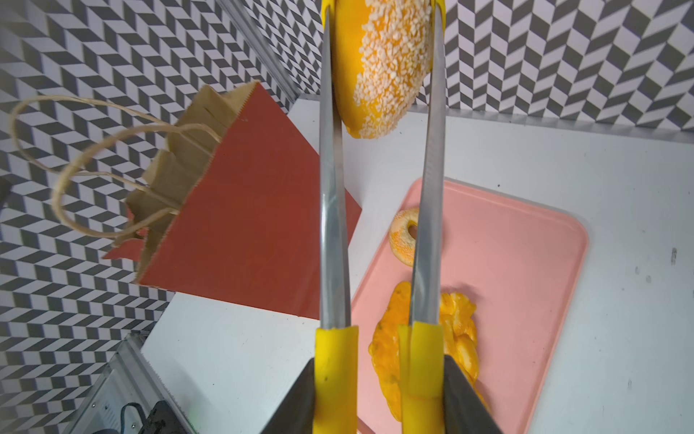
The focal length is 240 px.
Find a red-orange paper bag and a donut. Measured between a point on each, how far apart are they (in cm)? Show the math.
Red-orange paper bag: pixel (237, 250), depth ~ 24.8 cm
Donut: pixel (403, 241), depth ~ 38.1 cm
Gap across the image ~ 19.4 cm
Depth gap = 38.1 - 24.8 = 13.3 cm
Total distance = sqrt(gap across the image**2 + depth gap**2) = sqrt(19.4**2 + 13.3**2) = 23.5 cm
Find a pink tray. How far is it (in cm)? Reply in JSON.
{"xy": [514, 246], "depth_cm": 35.9}
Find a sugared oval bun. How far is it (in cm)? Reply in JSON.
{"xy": [381, 44], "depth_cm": 10.8}
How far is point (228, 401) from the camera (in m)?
0.413
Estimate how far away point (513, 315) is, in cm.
32.4
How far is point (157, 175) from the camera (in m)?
0.265
